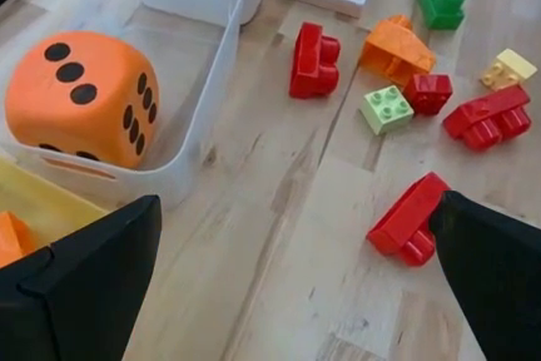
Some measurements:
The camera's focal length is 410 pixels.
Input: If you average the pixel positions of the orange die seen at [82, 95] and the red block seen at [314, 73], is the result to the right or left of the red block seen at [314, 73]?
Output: Left
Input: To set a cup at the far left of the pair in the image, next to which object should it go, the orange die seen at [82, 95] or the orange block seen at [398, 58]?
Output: The orange die
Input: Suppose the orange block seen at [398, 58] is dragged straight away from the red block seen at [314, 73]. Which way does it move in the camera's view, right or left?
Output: Right
